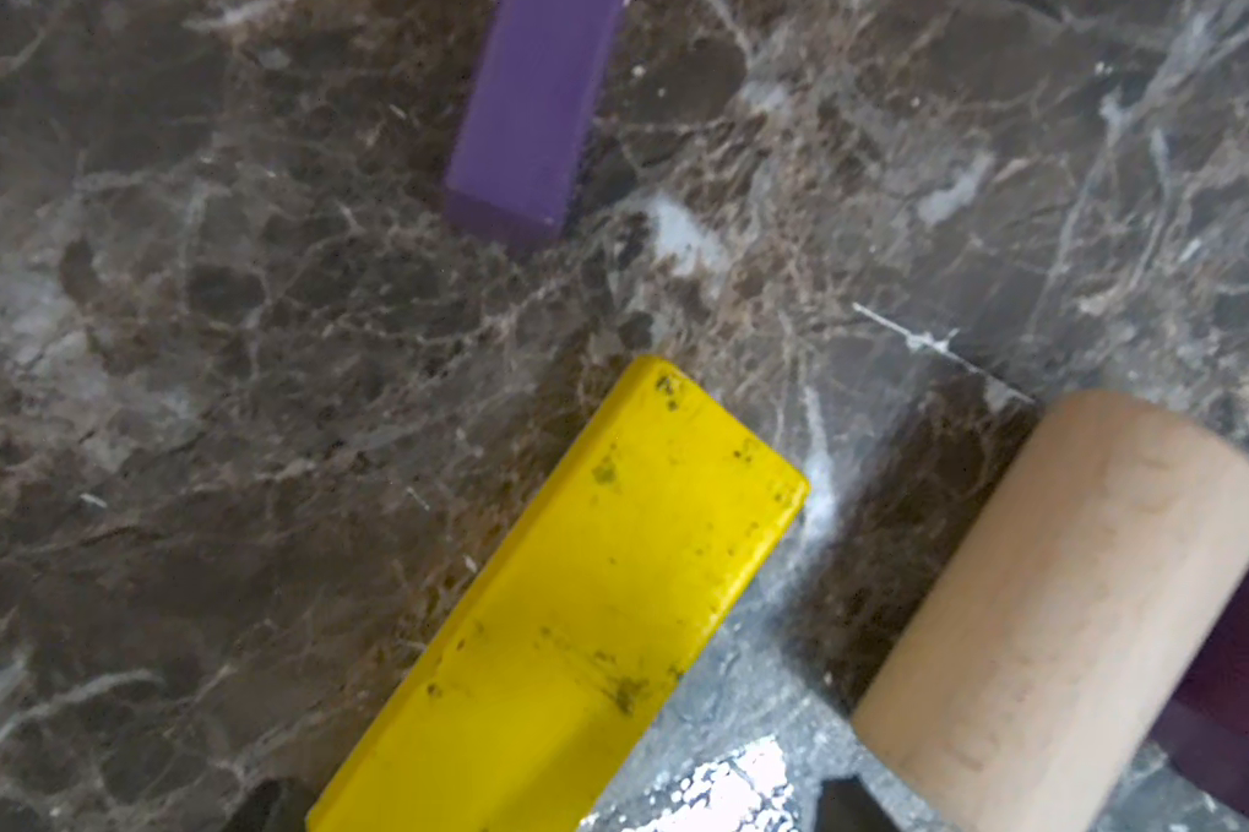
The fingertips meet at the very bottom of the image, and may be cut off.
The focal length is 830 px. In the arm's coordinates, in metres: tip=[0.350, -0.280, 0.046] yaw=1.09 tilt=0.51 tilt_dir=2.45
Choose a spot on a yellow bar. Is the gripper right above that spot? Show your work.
Yellow bar: pixel (554, 691)
Going straight down, the gripper lands at: (544, 750)
Gap right in the picture ≈ 0.002 m
Gap up in the picture ≈ 0.008 m
Picture right, in the arm's axes = (cos(yaw), sin(yaw)) = (cos(1.09), sin(1.09)) = (0.462, 0.887)
Picture up, in the arm's axes = (-sin(yaw), cos(yaw)) = (-0.887, 0.462)
Move = gap right × picture right + gap up × picture up = 0.002 × (0.462, 0.887) + 0.008 × (-0.887, 0.462) = (-0.006, 0.005) m
Target = tip + move = (0.350, -0.280) + (-0.006, 0.005) = (0.344, -0.275) m
Distance to move = √((-0.006)² + 0.005²) = 0.008 m
Lined up (within 0.02 m)? 0.008 < 0.02, so yes
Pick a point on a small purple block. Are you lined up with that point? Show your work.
Small purple block: pixel (530, 91)
Going straight down, the gripper lands at: (544, 750)
Gap right in the picture ≈ -0.003 m
Gap up in the picture ≈ 0.080 m
Picture right, in the arm's axes = (cos(yaw), sin(yaw)) = (cos(1.09), sin(1.09)) = (0.462, 0.887)
Picture up, in the arm's axes = (-sin(yaw), cos(yaw)) = (-0.887, 0.462)
Move = gap right × picture right + gap up × picture up = -0.003 × (0.462, 0.887) + 0.080 × (-0.887, 0.462) = (-0.072, 0.034) m
Target = tip + move = (0.350, -0.280) + (-0.072, 0.034) = (0.278, -0.246) m
Distance to move = √((-0.072)² + 0.034²) = 0.080 m
Lined up (within 0.02 m)? 0.080 ≥ 0.02, so no
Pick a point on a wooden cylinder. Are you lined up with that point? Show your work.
Wooden cylinder: pixel (1059, 632)
Going straight down, the gripper lands at: (544, 750)
Gap right in the picture ≈ 0.067 m
Gap up in the picture ≈ 0.017 m
Picture right, in the arm's axes = (cos(yaw), sin(yaw)) = (cos(1.09), sin(1.09)) = (0.462, 0.887)
Picture up, in the arm's axes = (-sin(yaw), cos(yaw)) = (-0.887, 0.462)
Move = gap right × picture right + gap up × picture up = 0.067 × (0.462, 0.887) + 0.017 × (-0.887, 0.462) = (0.016, 0.067) m
Target = tip + move = (0.350, -0.280) + (0.016, 0.067) = (0.366, -0.213) m
Distance to move = √(0.016² + 0.067²) = 0.069 m
Lined up (within 0.02 m)? 0.069 ≥ 0.02, so no
